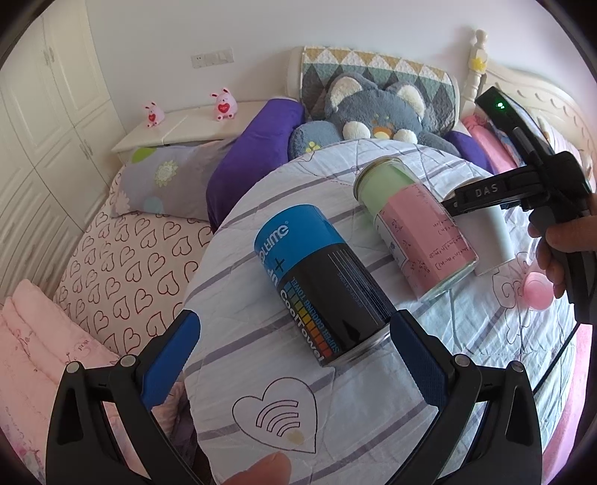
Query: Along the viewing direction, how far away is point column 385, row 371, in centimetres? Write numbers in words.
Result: Fifteen centimetres
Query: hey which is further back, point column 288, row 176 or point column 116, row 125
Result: Point column 116, row 125
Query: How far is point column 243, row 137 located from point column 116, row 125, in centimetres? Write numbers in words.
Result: One hundred forty-six centimetres
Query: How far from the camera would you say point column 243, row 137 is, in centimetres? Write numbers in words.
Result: Sixty-three centimetres
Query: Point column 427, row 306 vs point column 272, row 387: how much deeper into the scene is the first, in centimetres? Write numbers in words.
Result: Three centimetres
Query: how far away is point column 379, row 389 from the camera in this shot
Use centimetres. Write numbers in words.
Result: Fifteen centimetres
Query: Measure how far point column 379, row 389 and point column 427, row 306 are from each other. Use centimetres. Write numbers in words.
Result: Nine centimetres
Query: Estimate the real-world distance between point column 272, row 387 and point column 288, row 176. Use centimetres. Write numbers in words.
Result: Twenty-four centimetres
